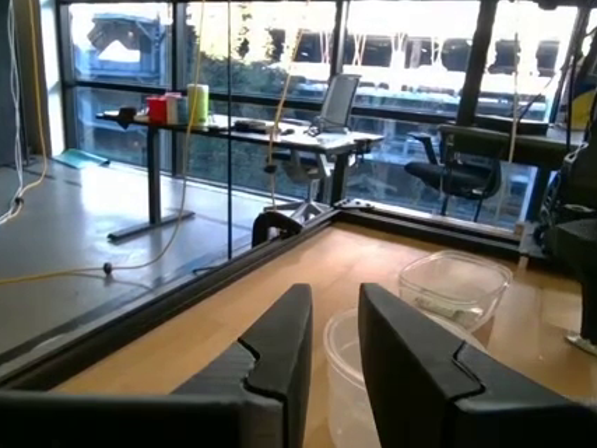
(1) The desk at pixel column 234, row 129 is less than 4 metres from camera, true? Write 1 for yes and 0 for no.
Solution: 1
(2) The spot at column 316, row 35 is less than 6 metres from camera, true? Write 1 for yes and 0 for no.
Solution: 1
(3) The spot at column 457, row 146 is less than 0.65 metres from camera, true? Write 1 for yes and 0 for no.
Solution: 0
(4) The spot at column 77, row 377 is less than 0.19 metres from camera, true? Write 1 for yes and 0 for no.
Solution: 0
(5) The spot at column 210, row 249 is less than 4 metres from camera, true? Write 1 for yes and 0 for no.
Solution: 1
